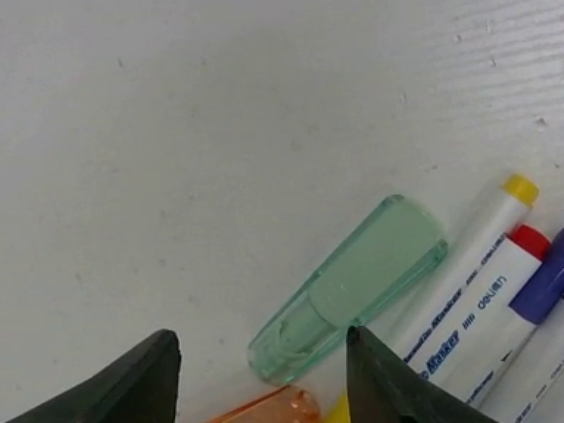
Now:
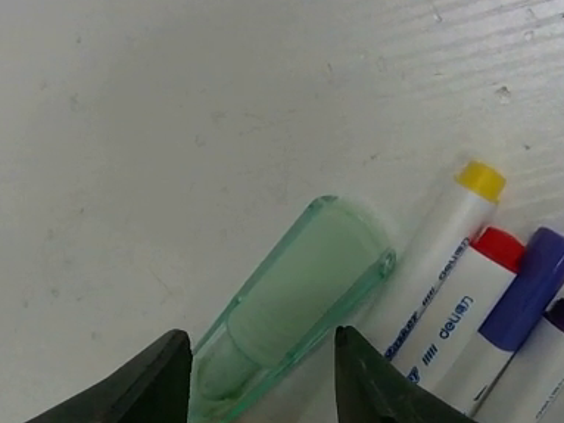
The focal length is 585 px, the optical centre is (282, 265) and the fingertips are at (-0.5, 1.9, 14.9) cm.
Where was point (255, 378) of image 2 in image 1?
[327, 336]
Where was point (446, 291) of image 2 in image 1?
[486, 272]
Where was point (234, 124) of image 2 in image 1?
[324, 135]
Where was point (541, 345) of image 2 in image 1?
[559, 319]
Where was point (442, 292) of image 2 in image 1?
[482, 273]
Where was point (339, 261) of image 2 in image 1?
[403, 245]
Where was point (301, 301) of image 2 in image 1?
[370, 275]
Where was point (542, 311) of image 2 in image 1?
[561, 293]
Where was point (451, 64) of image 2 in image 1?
[501, 98]
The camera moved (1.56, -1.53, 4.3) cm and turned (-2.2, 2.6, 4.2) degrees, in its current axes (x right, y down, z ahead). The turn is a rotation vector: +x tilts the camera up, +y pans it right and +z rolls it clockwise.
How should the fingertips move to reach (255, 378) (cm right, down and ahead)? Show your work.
In image 1: (327, 336)
Lens distortion: small
Corrected for the turn = (327, 336) rotated by (2.2, -2.6, -4.2) degrees = (304, 311)
Parallax in y = 311 − 378 = -67 px
Pixels from centre = 311 − 265 = 46 px
Depth = (focal length × move down − pixels from centre × move ahead) ÷ parallax = (585 × (-1.53) − 46 × 4.3) ÷ (-67) = (-895.05 − 197.8) ÷ (-67) = -1092.85 ÷ (-67) = 16.3 cm
Right of the camera = (x − centre x) × depth ÷ focal length = (255 − 282) × 16.3 ÷ 585 = -0.8 cm
Down from the camera = (y − centre y) × depth ÷ focal length = (378 − 265) × 16.3 ÷ 585 = 3.1 cm
Offset = (right, down, depth) − fingertips = (-0.8, 3.1, 16.3) − (-0.5, 1.9, 14.9) = (-0.3, 1.2, 1.4) cm
Would the fingertips close on that exact spot? no
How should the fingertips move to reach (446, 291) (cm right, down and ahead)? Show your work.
In image 1: (486, 272)
Lens distortion: small
Corrected for the turn = (486, 272) rotated by (2.2, -2.6, -4.2) degrees = (456, 236)
Parallax in y = 236 − 291 = -55 px
Pixels from centre = 236 − 265 = -29 px
Depth = (focal length × move down − pixels from centre × move ahead) ÷ parallax = (585 × (-1.53) − (-29) × 4.3) ÷ (-55) = (-895.05 − (-124.7)) ÷ (-55) = -770.35 ÷ (-55) = 14.0 cm
Right of the camera = (x − centre x) × depth ÷ focal length = (446 − 282) × 14.0 ÷ 585 = 3.9 cm
Down from the camera = (y − centre y) × depth ÷ focal length = (291 − 265) × 14.0 ÷ 585 = 0.6 cm
Offset = (right, down, depth) − fingertips = (3.9, 0.6, 14.0) − (-0.5, 1.9, 14.9) = (4.4, -1.3, -0.9) cm
Would the fingertips close on that exact spot? maybe
